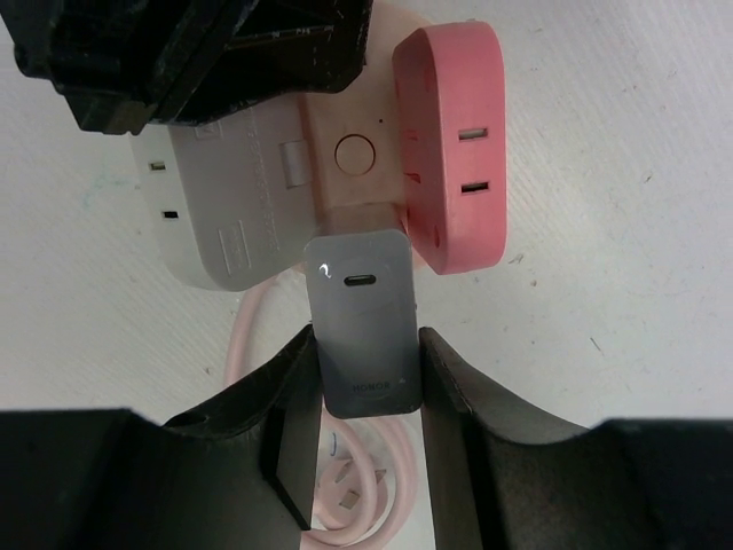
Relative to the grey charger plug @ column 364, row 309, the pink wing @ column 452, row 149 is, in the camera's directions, 22 mm to the right, 40 mm up and 12 mm back.
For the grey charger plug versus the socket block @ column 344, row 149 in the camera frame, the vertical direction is down.
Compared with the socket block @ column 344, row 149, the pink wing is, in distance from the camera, closer.
